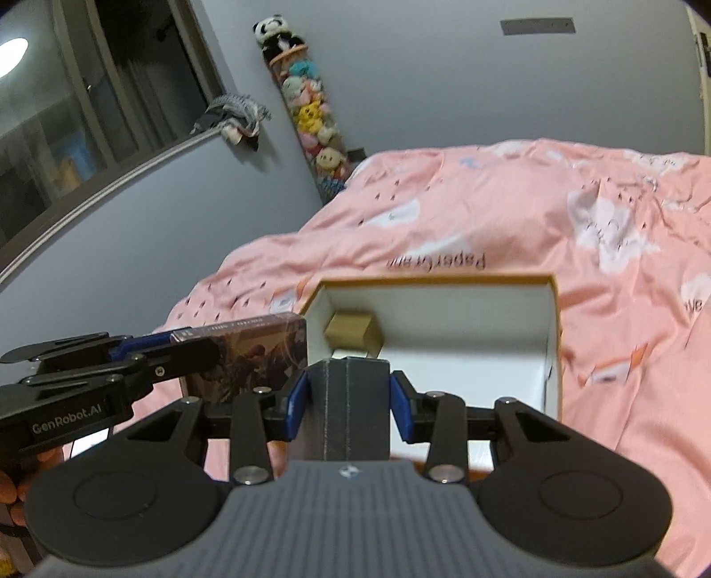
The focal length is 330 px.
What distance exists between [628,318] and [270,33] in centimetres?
225.2

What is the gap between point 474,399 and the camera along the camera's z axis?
0.358 metres

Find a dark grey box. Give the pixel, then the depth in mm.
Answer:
[351, 418], 122 mm

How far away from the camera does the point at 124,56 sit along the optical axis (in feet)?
4.213

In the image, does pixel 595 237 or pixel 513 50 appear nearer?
pixel 595 237

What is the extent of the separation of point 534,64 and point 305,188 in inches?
65.27

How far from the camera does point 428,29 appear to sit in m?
1.376

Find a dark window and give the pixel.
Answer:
(89,111)

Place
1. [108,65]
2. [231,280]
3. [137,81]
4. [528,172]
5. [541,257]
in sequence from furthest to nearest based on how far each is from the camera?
[137,81], [108,65], [231,280], [528,172], [541,257]

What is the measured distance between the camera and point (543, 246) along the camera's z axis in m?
0.445

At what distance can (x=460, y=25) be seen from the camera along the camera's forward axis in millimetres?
1284

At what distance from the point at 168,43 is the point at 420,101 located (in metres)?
1.765

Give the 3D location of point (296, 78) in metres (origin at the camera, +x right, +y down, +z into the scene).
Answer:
(-0.326, -1.355, 1.707)

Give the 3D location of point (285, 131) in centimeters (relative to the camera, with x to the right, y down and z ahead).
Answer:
(-40.9, -108.4, 193.9)

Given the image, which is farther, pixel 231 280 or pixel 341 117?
pixel 341 117

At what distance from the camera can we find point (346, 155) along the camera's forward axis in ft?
6.876

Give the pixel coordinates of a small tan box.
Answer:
(353, 335)

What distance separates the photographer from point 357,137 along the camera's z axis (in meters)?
2.035

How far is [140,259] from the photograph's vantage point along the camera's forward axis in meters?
1.232

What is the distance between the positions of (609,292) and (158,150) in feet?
5.649
